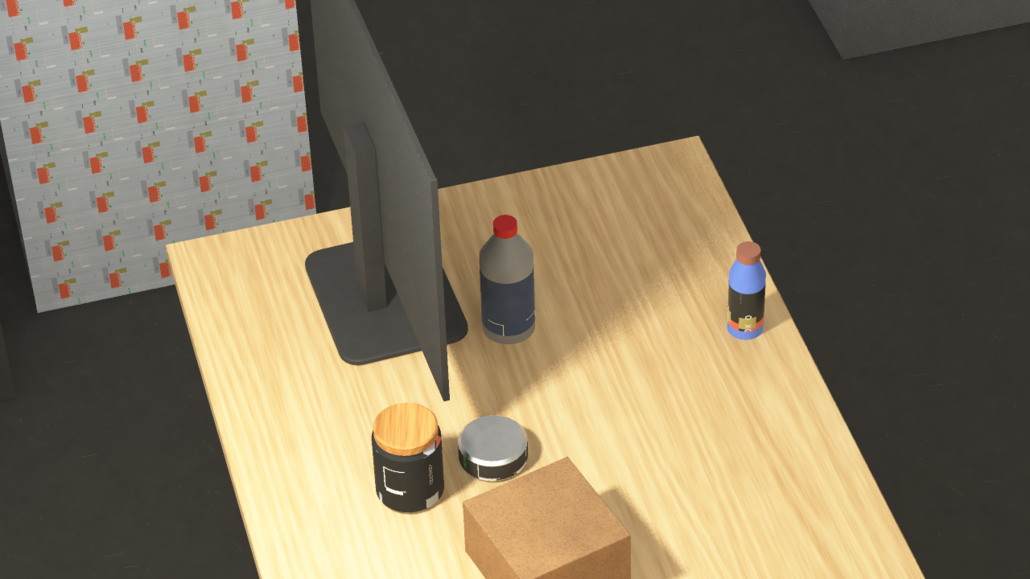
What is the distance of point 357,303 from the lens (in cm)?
369.3

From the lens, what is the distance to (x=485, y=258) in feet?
11.712

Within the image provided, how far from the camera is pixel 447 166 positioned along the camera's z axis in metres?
4.843

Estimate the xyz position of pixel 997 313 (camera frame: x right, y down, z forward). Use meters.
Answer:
(0.768, 0.038, 4.554)

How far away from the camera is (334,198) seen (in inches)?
188.65

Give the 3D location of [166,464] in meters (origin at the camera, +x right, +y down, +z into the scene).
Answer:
(-0.532, 0.267, 4.359)

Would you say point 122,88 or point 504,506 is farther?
point 122,88

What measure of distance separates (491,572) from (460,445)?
202mm

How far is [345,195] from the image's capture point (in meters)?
4.795

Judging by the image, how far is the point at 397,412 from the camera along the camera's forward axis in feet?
11.170

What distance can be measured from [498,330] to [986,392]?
1099 millimetres

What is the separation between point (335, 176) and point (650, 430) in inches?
56.32

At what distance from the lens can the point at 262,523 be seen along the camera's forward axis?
3.435 meters

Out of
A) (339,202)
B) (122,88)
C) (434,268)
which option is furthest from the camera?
(339,202)

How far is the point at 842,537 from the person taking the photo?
3.397 metres

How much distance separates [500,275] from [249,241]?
0.411 meters

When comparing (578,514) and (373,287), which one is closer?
(578,514)
